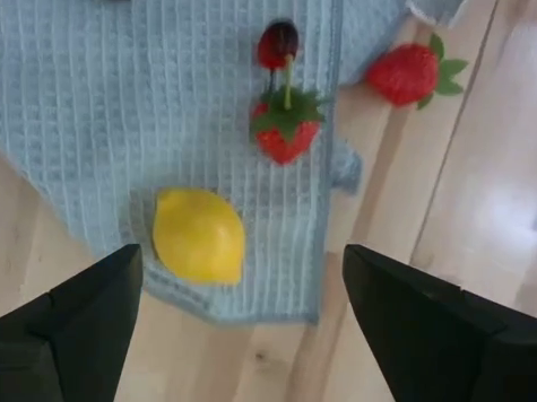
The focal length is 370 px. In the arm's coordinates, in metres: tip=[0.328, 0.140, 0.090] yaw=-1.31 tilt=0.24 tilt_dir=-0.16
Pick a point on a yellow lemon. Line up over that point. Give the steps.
Yellow lemon: at (199, 234)
Spot straight below the gripper: (228, 219)
Offset right in the image ~ -0.014 m
Offset up in the image ~ -0.007 m
Image right, in the arm's axes = (cos(yaw), sin(yaw)) = (cos(-1.31), sin(-1.31)) = (0.258, -0.966)
Image up, in the arm's axes = (-sin(yaw), cos(yaw)) = (0.966, 0.258)
Move = offset right * image right + offset up * image up = -0.014 * (0.258, -0.966) + (-0.007) * (0.966, 0.258) = (-0.010, 0.012) m
New position = tip + move = (0.328, 0.140) + (-0.010, 0.012) = (0.318, 0.152) m
Length of the move = sqrt((-0.010)**2 + 0.012**2) = 0.016 m
Already lined up (within 0.02 m)? 0.016 < 0.02, so yes
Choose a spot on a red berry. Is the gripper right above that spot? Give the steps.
Red berry: at (403, 75)
Spot straight below the gripper: (228, 219)
Offset right in the image ~ 0.089 m
Offset up in the image ~ 0.069 m
Image right, in the arm's axes = (cos(yaw), sin(yaw)) = (cos(-1.31), sin(-1.31)) = (0.258, -0.966)
Image up, in the arm's axes = (-sin(yaw), cos(yaw)) = (0.966, 0.258)
Move = offset right * image right + offset up * image up = 0.089 * (0.258, -0.966) + 0.069 * (0.966, 0.258) = (0.090, -0.068) m
New position = tip + move = (0.328, 0.140) + (0.090, -0.068) = (0.418, 0.072) m
Length of the move = sqrt(0.090**2 + (-0.068)**2) = 0.113 m
Lined up (within 0.02 m)? 0.113 >= 0.02, so no
